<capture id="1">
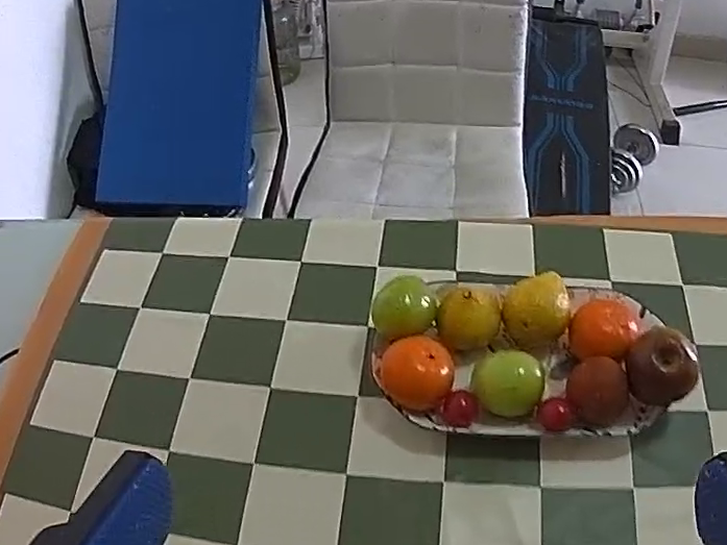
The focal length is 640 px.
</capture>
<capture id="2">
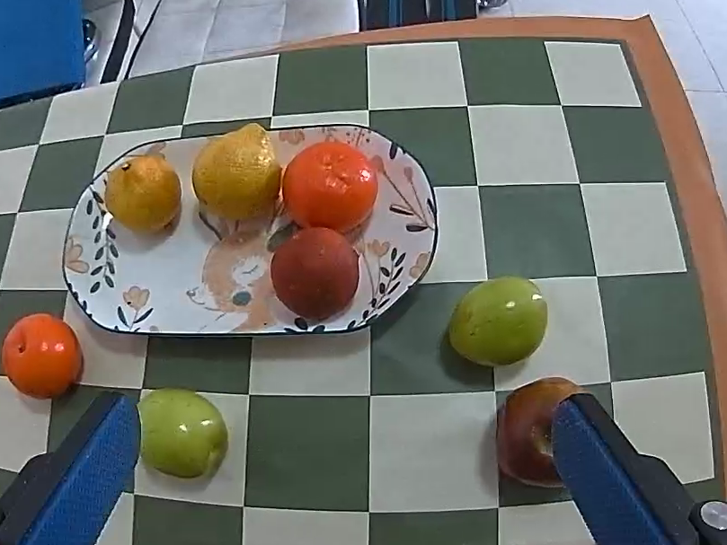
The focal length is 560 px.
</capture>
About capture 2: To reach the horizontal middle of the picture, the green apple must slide right.
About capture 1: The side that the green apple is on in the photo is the right.
